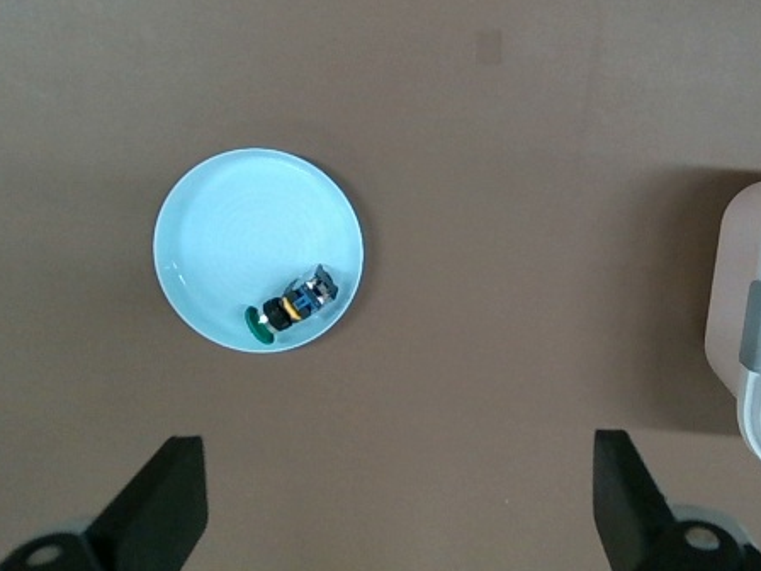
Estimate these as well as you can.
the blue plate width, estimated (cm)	18.5
